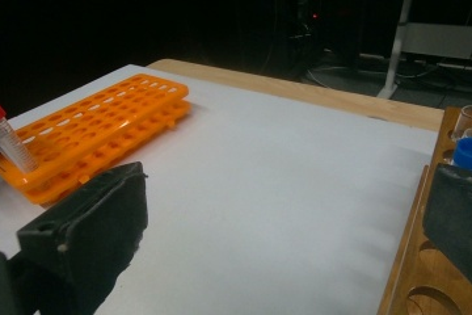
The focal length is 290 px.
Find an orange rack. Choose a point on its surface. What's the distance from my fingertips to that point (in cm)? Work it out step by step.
Where the fingertips would meet: pixel (277, 178), depth ≈ 11.2 cm
Orange rack: pixel (80, 139), depth ≈ 33.8 cm
Forward = object depth - fingertip depth = 33.8 - 11.2 = 22.6 cm
Right of the fingertips ≈ -21.7 cm
Down from the fingertips ≈ -3.0 cm
Distance = √(forward² + right² + down²) = √(22.6² + (-21.7)² + (-3.0)²) = 31.5 cm
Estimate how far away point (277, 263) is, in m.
0.24
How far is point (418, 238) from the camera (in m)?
0.16
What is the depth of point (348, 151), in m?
0.35
